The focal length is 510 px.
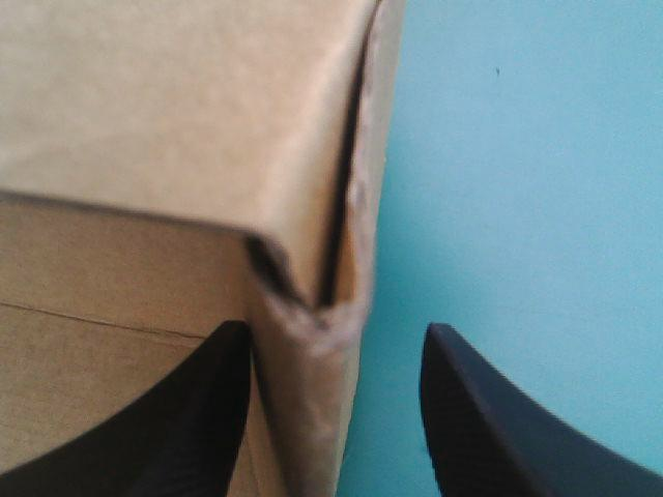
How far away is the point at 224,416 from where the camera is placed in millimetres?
98

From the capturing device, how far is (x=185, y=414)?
7.9cm

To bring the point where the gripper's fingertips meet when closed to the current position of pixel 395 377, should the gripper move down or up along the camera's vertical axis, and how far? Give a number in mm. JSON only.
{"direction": "down", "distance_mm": 38}

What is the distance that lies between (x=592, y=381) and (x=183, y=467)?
0.675ft

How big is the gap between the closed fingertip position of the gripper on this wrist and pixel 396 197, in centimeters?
12.7

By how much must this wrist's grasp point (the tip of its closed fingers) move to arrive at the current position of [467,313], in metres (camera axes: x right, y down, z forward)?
(0.061, 0.008, 0.110)

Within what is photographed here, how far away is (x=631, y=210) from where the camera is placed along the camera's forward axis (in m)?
0.224

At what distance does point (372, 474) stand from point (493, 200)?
13.7cm

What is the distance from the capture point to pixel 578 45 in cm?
22.8

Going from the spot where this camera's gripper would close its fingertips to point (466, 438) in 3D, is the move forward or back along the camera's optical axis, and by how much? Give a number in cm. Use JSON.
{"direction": "back", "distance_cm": 3.4}

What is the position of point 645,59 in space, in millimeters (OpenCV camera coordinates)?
(137, -72, 224)

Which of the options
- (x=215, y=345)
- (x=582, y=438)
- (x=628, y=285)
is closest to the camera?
(x=582, y=438)

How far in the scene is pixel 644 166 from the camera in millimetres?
224

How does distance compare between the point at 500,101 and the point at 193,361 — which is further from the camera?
the point at 500,101

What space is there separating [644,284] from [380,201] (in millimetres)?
119

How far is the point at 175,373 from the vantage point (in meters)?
0.092

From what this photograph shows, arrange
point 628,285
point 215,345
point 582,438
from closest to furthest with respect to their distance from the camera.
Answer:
1. point 582,438
2. point 215,345
3. point 628,285

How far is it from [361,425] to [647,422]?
4.87 inches

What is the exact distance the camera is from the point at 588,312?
0.226 meters

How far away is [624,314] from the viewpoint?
0.224 metres

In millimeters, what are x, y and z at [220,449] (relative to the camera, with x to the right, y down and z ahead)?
(-21, 42, 96)

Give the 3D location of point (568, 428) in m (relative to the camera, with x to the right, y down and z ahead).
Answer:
(0.036, 0.031, 0.079)

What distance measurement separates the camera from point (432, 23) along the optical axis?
9.29 inches

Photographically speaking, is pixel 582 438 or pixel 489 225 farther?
pixel 489 225

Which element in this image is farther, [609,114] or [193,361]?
[609,114]

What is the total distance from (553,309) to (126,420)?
19.8 centimetres

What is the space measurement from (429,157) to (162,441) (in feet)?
0.616
